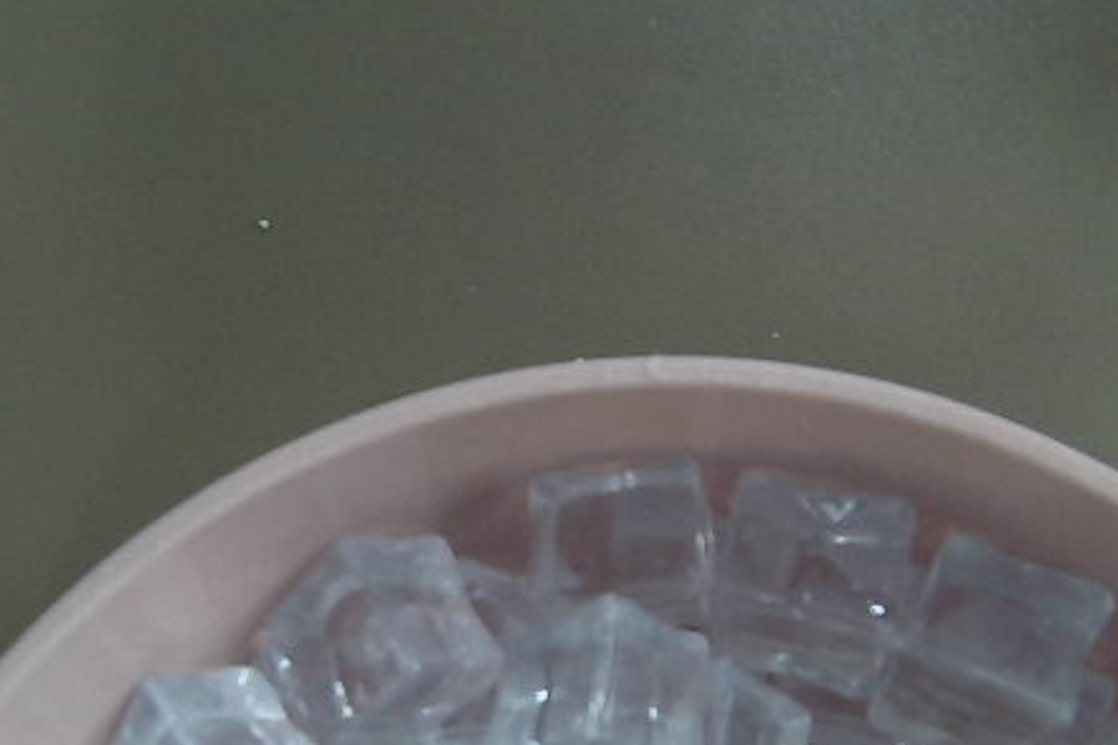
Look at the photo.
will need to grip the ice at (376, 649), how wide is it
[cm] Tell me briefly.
From the image, the width of the ice at (376, 649) is estimated at 2.9 centimeters.

